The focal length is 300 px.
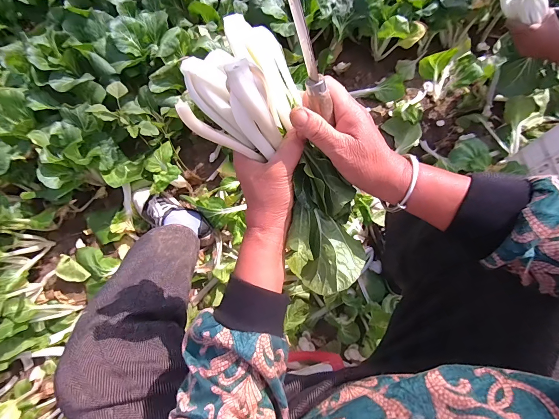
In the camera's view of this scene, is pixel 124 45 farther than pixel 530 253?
Yes

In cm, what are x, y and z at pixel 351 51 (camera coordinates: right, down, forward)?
(22.8, -50.2, 92.5)

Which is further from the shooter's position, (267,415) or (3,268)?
(3,268)

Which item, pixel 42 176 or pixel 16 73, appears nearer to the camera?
pixel 42 176

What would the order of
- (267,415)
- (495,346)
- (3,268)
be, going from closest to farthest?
(267,415), (495,346), (3,268)

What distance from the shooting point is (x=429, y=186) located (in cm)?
26.6

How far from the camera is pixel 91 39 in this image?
77.7 centimetres

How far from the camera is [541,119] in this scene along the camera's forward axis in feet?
2.681

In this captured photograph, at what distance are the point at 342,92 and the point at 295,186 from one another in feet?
0.324

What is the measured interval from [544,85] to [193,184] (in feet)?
3.012

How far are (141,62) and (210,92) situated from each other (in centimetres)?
62.3

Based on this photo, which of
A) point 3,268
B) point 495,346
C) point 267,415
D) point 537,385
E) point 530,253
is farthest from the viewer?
point 3,268

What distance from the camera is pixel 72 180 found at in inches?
28.44

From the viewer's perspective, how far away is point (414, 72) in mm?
870

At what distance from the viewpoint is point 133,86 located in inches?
31.40

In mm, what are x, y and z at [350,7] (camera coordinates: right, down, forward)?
(195, -555, 799)

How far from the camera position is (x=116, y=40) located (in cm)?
71.1

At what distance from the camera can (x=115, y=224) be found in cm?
79.4

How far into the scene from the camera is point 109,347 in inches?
16.24

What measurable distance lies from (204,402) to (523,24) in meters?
0.933

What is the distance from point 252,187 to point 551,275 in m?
0.269

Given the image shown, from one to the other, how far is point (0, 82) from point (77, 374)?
0.792m

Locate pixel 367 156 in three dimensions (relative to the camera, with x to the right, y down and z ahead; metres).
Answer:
(0.079, -0.048, 0.264)
